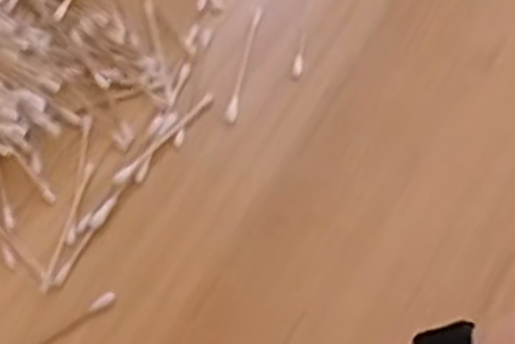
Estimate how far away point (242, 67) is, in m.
0.497
